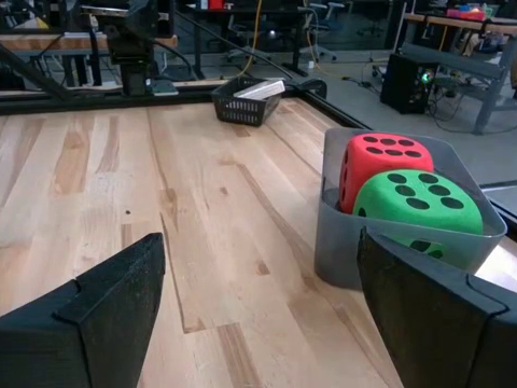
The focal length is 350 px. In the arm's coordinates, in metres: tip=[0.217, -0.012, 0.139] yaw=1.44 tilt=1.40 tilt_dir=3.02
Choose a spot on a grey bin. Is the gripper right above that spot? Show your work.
Grey bin: at (338, 253)
Where the gripper would land: below the image
Offset right in the image ≈ 0.076 m
Offset up in the image ≈ 0.145 m
Image right, in the arm's axes = (cos(yaw), sin(yaw)) = (cos(1.44), sin(1.44)) = (0.130, 0.991)
Image up, in the arm's axes = (-sin(yaw), cos(yaw)) = (-0.991, 0.130)
Move = offset right × image right + offset up × image up = 0.076 × (0.130, 0.991) + 0.145 × (-0.991, 0.130) = (-0.134, 0.094) m
Target = tip + move = (0.217, -0.012) + (-0.134, 0.094) = (0.083, 0.082) m
Length of the move = √((-0.134)² + 0.094²) = 0.164 m
Lined up (within 0.02 m)? 0.164 ≥ 0.02, so no
